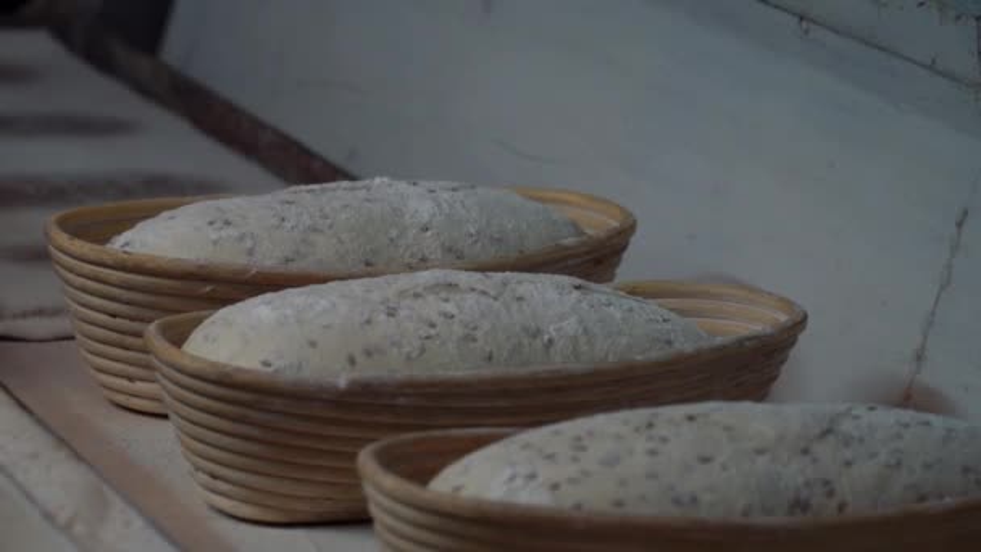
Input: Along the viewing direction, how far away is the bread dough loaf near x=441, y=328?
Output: 111 centimetres
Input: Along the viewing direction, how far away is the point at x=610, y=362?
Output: 110 centimetres
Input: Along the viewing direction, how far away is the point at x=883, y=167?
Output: 133 centimetres
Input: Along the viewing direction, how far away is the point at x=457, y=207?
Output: 128 centimetres
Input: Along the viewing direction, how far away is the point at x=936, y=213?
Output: 130 centimetres
